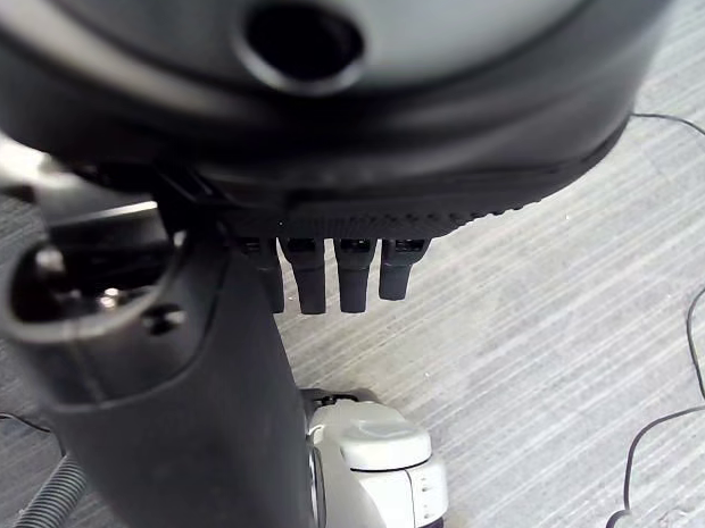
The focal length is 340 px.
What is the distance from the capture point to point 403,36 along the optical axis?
46mm

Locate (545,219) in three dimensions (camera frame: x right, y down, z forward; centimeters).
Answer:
(33.4, -7.6, 59.9)

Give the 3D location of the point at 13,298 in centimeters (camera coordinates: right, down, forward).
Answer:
(-4.3, 0.4, 4.2)

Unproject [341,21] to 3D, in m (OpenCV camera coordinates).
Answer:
(-0.001, -0.030, 0.044)

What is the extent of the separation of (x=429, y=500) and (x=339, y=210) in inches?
11.88

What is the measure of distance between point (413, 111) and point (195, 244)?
4.1 cm

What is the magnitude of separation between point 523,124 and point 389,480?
0.296 meters

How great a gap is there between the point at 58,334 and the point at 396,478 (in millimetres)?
297

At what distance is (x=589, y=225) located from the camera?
0.596 metres

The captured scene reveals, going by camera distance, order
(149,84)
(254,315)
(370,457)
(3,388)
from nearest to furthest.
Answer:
1. (149,84)
2. (254,315)
3. (370,457)
4. (3,388)

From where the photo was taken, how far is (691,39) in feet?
2.184

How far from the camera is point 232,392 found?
0.061m

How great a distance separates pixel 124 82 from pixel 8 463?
78.0cm

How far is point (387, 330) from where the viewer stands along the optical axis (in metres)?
0.554

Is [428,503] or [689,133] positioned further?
[689,133]

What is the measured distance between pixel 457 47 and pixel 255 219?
4.6 cm

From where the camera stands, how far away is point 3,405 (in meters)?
0.529

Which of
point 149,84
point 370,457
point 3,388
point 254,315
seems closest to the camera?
point 149,84

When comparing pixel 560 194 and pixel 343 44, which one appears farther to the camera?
pixel 560 194

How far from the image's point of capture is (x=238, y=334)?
0.064 metres

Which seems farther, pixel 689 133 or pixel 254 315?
pixel 689 133

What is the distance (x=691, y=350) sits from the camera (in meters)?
0.566

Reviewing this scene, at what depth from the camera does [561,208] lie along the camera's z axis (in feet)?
1.974
